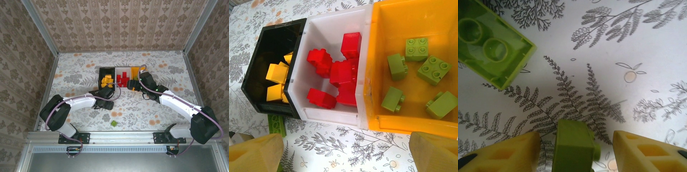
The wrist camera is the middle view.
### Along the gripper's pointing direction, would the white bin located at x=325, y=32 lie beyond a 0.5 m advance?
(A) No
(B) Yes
A

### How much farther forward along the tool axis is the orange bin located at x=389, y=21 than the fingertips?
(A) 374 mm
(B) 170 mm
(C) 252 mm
B

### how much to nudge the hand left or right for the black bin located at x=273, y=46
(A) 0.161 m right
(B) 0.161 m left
B

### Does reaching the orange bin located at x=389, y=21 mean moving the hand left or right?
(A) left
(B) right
B

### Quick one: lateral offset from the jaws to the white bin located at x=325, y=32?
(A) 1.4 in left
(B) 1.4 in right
A

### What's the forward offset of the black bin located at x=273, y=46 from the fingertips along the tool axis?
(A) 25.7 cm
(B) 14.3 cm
A

